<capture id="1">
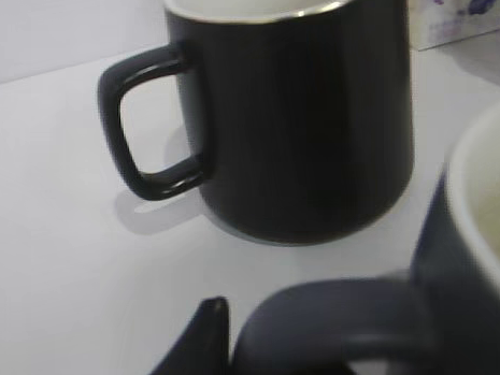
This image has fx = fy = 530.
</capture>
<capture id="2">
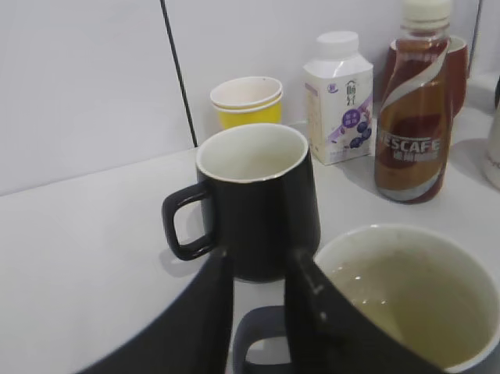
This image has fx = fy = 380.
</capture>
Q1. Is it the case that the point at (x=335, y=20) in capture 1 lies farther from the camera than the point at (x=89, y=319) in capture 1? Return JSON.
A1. {"estimate": false}

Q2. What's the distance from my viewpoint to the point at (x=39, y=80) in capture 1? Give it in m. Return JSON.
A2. {"estimate_m": 0.359}

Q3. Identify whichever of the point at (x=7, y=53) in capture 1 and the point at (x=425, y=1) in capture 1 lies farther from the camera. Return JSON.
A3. {"estimate": "point at (x=7, y=53) in capture 1"}

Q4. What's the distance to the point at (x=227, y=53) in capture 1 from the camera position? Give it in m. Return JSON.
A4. {"estimate_m": 0.159}

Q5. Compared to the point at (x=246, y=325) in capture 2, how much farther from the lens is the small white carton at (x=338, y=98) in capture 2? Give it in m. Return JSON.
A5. {"estimate_m": 0.188}

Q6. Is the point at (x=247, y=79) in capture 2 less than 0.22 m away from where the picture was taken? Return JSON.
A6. {"estimate": false}

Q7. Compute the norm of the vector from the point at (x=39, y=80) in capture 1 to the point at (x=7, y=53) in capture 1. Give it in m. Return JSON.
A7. {"estimate_m": 0.026}

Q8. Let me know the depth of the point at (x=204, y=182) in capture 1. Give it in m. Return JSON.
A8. {"estimate_m": 0.201}

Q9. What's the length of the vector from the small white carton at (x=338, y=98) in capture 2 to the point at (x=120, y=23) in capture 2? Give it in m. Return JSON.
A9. {"estimate_m": 0.226}

